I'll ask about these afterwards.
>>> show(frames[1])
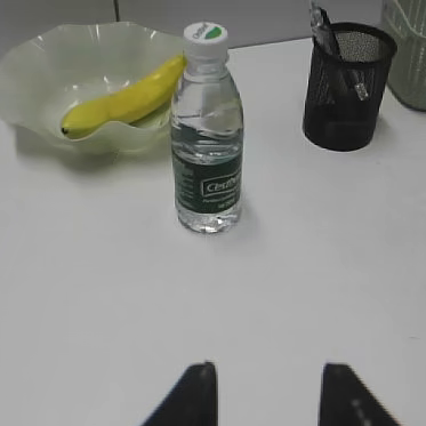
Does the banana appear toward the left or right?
Left
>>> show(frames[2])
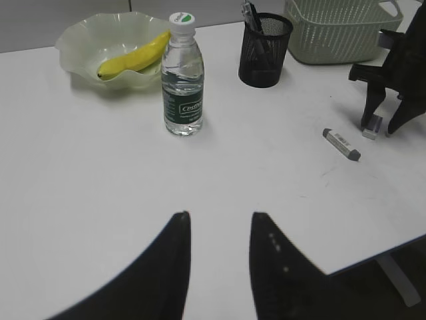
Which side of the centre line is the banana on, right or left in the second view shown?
Left
